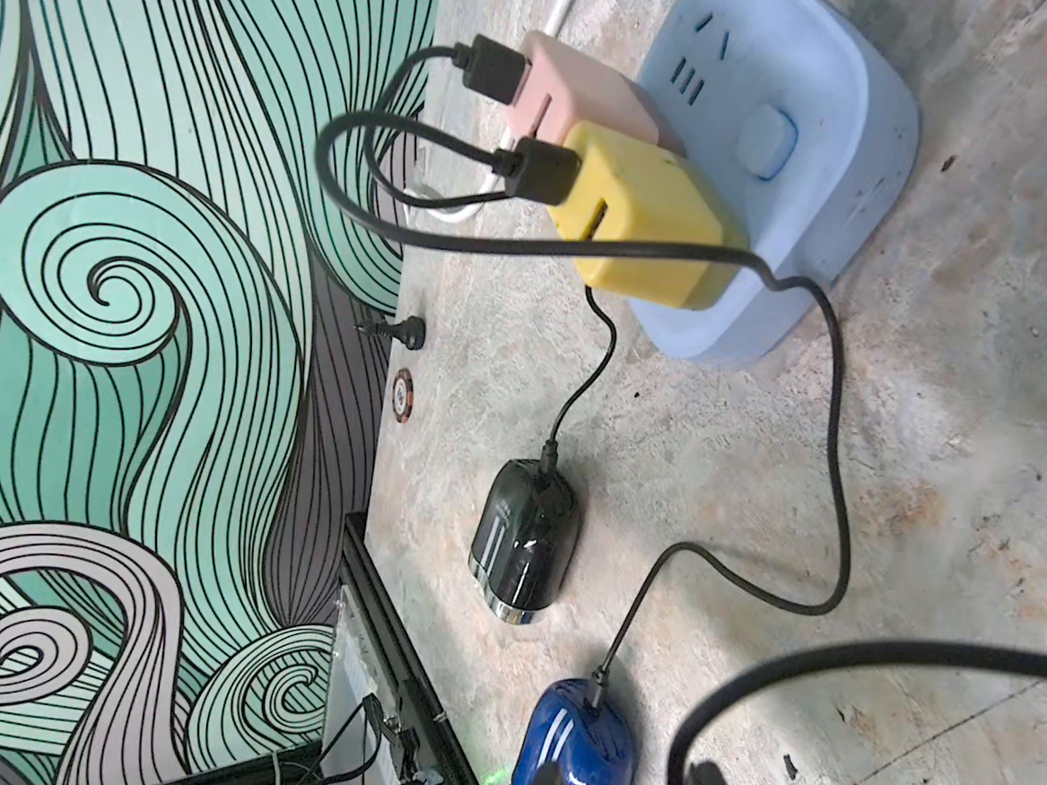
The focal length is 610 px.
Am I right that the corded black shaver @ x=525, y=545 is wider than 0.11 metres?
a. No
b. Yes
a.
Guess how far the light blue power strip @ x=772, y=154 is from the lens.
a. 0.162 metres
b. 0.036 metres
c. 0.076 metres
a.
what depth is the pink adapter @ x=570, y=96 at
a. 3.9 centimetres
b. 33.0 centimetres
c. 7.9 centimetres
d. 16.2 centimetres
d.
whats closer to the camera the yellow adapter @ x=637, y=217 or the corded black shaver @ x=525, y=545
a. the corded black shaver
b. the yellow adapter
b.
